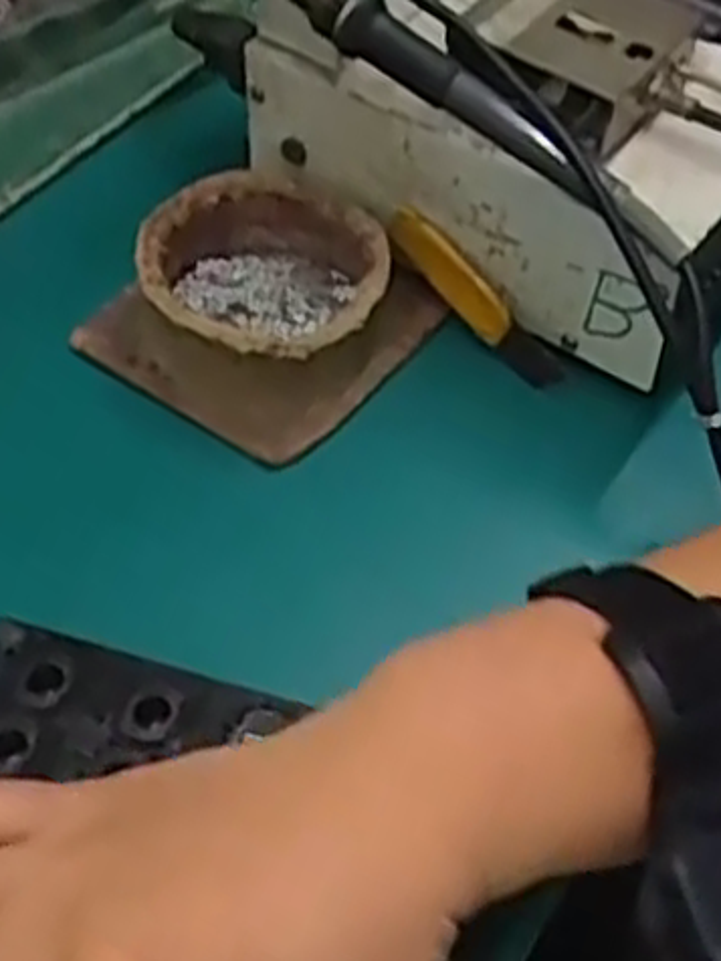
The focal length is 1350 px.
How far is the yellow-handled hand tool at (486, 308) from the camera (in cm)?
48.0
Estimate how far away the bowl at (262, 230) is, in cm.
46.8
